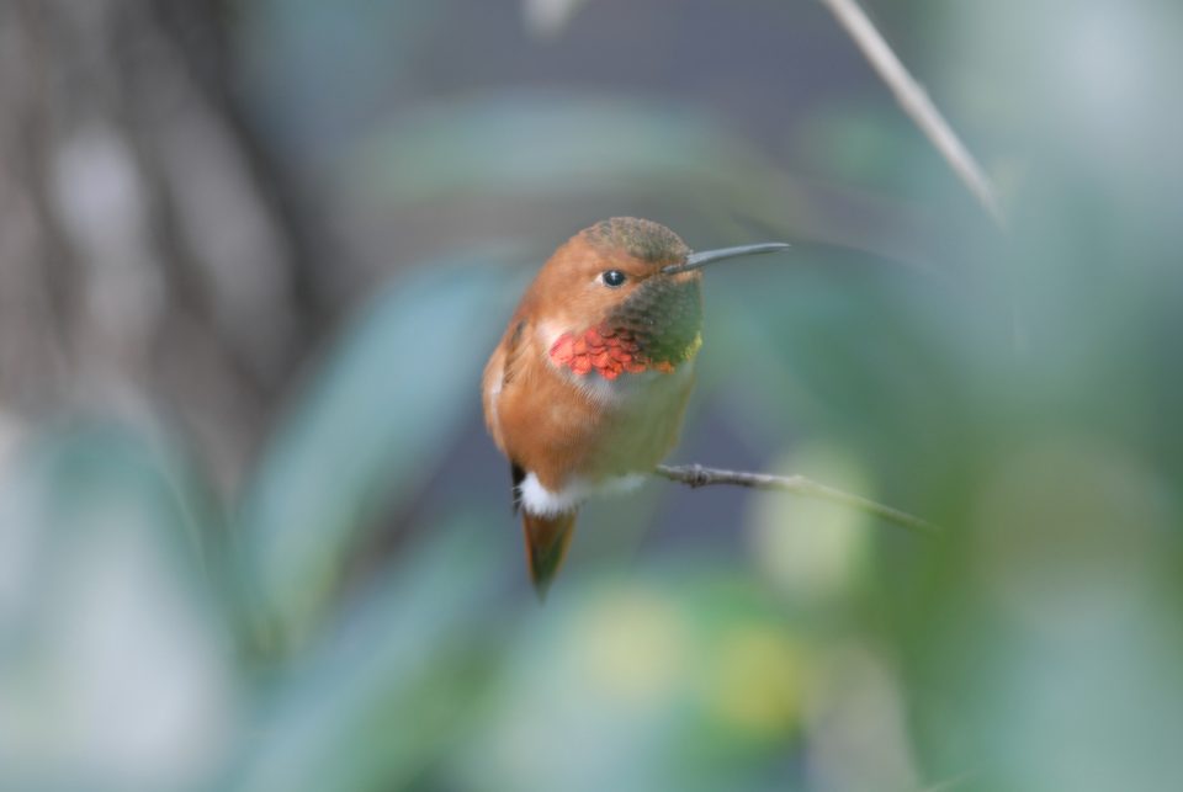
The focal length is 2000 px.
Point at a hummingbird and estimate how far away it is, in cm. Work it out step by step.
Position in the image: (597, 372)
Endpoints: (530, 575), (656, 224)
Span in pixels = sqrt((656 - 530)^2 + (575 - 224)^2) = 373 px
Physical span ≈ 6.5 cm
Depth = focal length * physical span / span in pixels = 2000 * 6.5 / 373 = 34.9 cm
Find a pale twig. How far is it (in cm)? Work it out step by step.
Position in the image: (796, 489)
Endpoints: (661, 464), (939, 529)
Span in pixels = sqrt((939 - 661)^2 + (529 - 464)^2) = 285 px
Physical span ≈ 4.6 cm
Depth = focal length * physical span / span in pixels = 2000 * 4.6 / 285 = 32.3 cm
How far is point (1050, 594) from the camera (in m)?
0.259
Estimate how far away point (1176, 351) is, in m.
0.265
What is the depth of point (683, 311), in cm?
32.8
